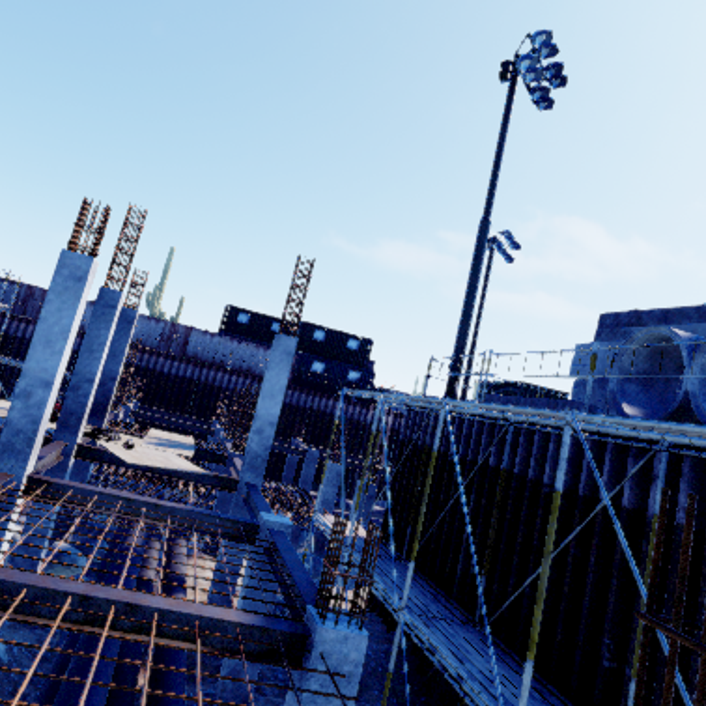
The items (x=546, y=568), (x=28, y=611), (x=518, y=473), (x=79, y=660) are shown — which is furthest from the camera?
(x=518, y=473)

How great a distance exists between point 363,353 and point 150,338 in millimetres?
16631

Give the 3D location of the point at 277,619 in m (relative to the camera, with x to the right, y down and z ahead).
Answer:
(-0.90, 3.03, 7.23)

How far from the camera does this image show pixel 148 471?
1616cm

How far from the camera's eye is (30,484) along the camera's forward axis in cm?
1090

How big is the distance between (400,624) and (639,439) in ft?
18.2

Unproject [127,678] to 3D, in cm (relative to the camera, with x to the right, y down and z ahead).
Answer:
(-384, 543, 1049)

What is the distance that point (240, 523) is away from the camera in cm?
1190

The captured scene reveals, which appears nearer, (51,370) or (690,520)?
(690,520)

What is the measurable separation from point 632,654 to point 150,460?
11.7 m

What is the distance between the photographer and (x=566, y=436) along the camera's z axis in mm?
8151

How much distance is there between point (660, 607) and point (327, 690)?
4569 millimetres

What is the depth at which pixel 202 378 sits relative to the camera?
40226 millimetres

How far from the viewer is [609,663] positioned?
8.97 m

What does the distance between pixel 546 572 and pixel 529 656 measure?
3.30ft

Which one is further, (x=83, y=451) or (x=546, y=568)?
(x=83, y=451)

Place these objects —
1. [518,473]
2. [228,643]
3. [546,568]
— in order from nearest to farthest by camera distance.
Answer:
1. [228,643]
2. [546,568]
3. [518,473]

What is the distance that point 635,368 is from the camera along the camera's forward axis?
10907 mm

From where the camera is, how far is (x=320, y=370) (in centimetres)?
4494

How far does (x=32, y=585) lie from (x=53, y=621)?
47 cm

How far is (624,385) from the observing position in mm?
10853

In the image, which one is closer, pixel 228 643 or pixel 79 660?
pixel 228 643

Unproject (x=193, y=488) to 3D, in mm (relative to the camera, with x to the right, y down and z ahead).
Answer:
(-6438, 5274, 24140)
